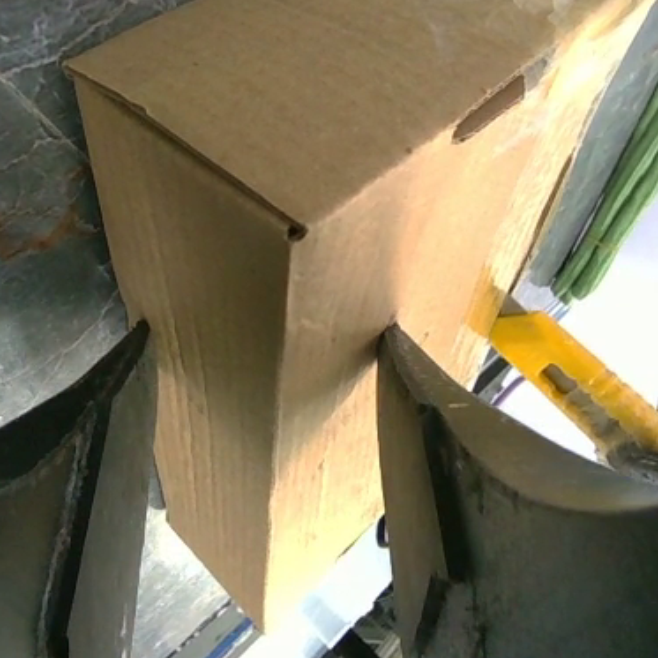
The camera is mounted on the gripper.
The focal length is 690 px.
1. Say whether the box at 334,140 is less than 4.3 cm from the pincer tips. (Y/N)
N
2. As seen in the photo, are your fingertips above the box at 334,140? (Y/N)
N
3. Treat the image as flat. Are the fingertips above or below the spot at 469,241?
below
